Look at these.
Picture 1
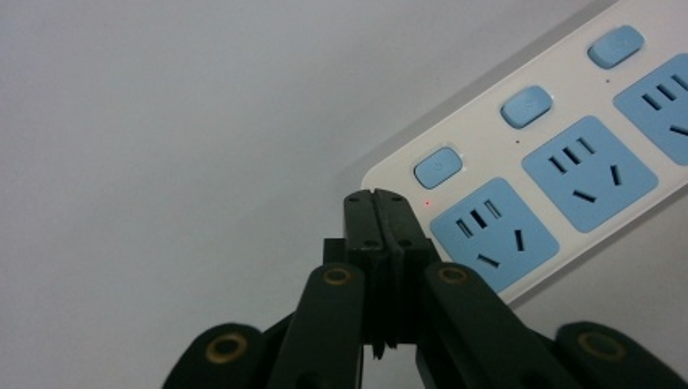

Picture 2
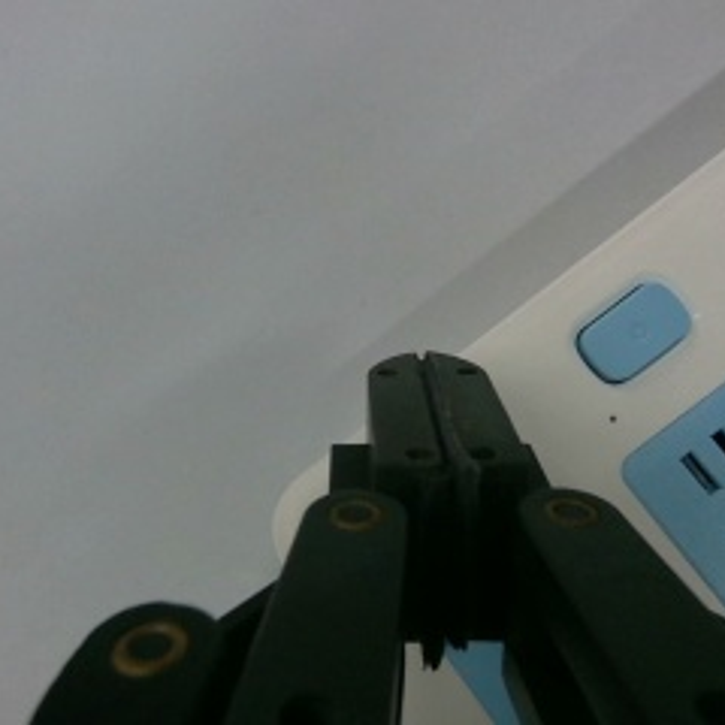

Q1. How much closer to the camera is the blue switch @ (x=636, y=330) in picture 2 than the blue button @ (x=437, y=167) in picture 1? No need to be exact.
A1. 0.03 m

